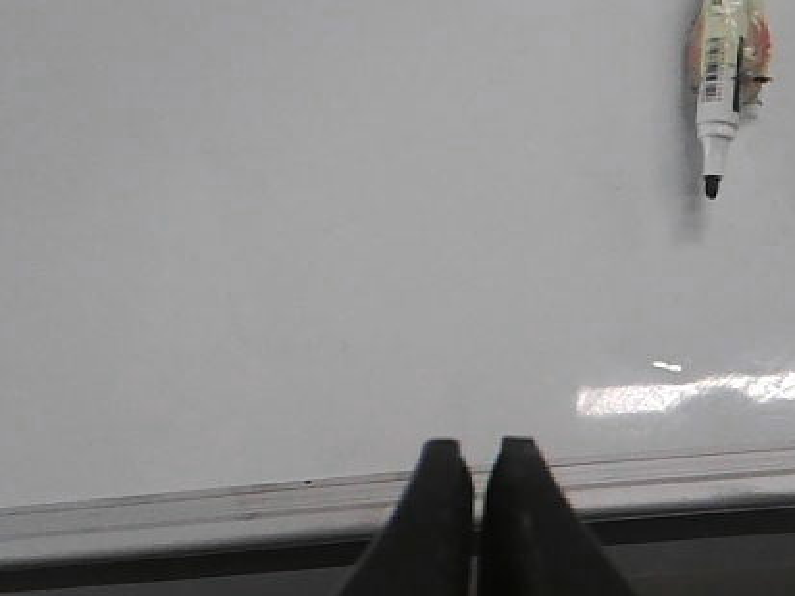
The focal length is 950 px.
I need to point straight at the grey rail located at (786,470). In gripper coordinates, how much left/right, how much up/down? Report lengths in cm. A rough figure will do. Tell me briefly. Move the gripper 11 centimetres right and 11 centimetres down.
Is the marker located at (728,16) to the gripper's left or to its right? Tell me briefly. For the marker located at (728,16), it's right.
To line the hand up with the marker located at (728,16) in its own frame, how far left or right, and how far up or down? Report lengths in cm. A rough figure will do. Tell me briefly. Go 9 centimetres right and 3 centimetres up.
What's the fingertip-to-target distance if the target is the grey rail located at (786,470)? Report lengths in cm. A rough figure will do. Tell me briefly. Approximately 23 centimetres.
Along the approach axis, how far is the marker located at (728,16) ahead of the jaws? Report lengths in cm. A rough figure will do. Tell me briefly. I'd say 25 centimetres.
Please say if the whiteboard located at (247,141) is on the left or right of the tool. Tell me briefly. Left for the whiteboard located at (247,141).
